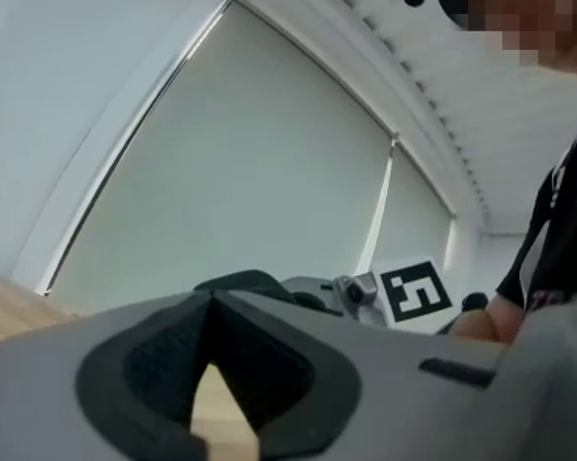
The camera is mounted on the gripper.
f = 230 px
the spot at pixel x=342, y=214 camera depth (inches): 59
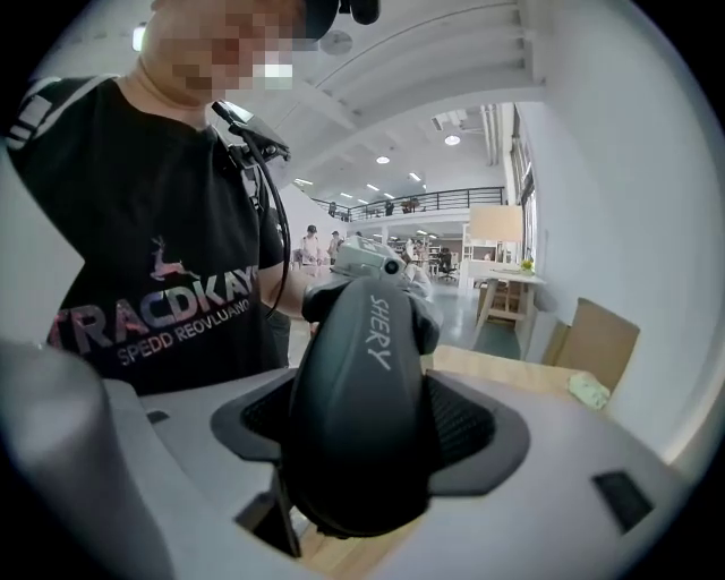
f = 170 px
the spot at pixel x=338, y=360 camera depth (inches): 4
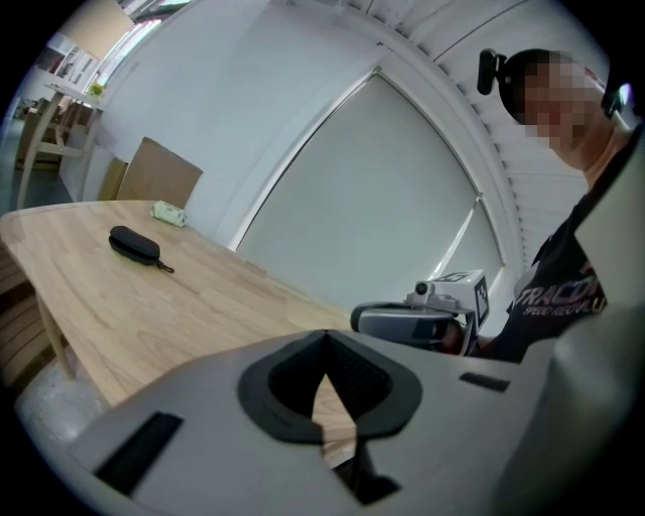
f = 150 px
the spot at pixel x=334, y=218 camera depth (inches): 39
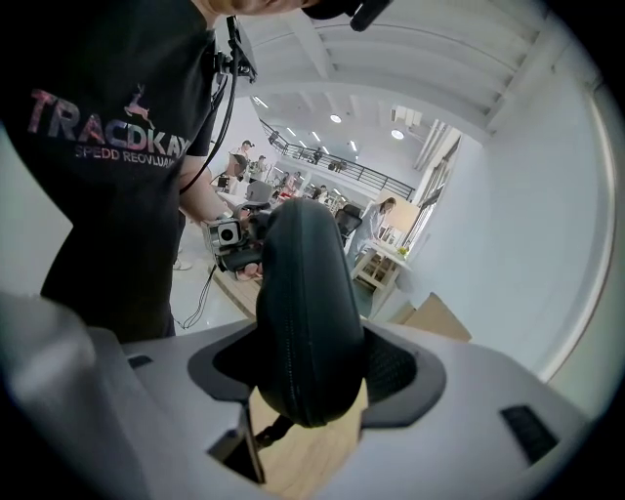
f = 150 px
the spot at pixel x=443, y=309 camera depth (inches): 29
